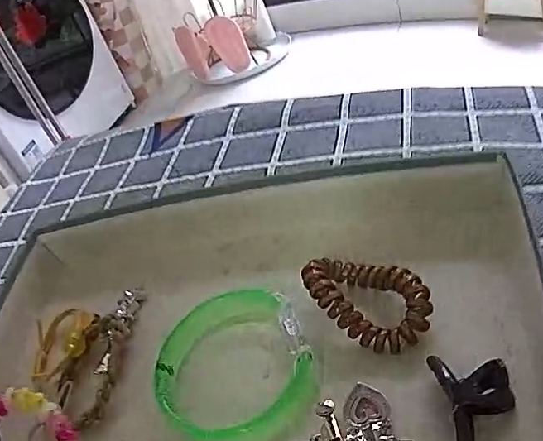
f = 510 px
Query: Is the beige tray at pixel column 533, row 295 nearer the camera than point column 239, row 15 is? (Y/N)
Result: Y.
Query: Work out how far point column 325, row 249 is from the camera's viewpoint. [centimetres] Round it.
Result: 25 cm.
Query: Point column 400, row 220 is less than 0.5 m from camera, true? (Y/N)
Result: Y.
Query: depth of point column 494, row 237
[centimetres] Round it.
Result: 23 cm.
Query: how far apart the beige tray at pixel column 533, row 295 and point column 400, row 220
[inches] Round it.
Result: 3 in.
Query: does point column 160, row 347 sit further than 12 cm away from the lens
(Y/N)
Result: Y.
